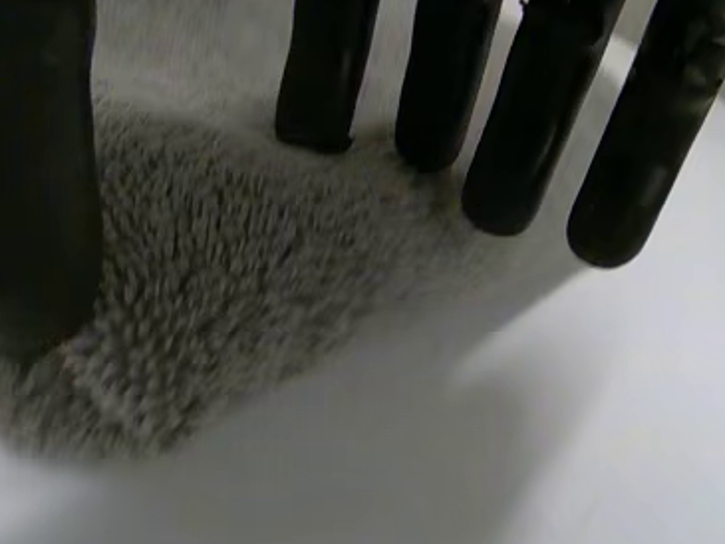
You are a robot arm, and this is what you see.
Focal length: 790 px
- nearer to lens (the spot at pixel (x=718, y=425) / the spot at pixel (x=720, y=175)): spot at pixel (x=718, y=425)
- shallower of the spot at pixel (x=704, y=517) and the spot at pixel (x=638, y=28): spot at pixel (x=704, y=517)
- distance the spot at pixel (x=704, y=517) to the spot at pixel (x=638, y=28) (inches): 19
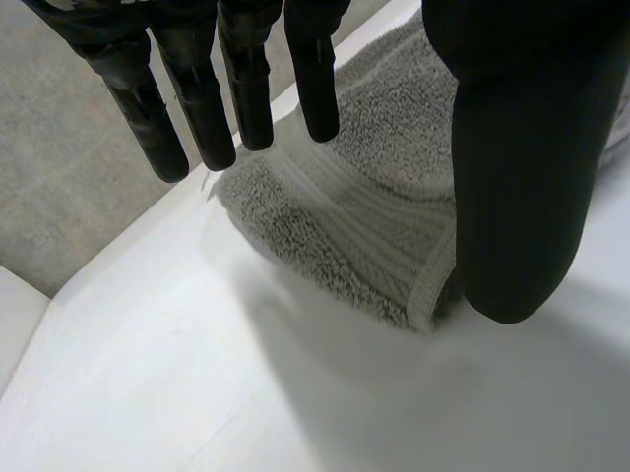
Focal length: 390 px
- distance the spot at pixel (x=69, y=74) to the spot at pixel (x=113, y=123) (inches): 3
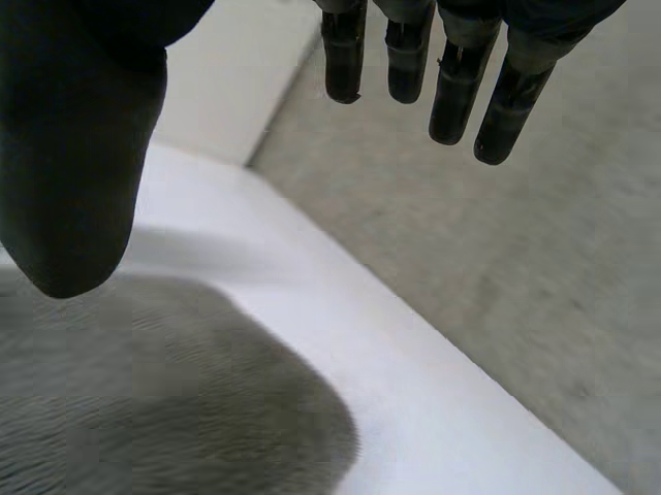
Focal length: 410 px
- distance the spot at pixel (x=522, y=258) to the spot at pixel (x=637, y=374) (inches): 8
